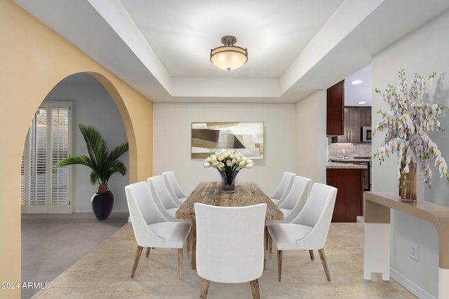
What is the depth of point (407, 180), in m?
1.843
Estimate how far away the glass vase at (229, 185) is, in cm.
294.7
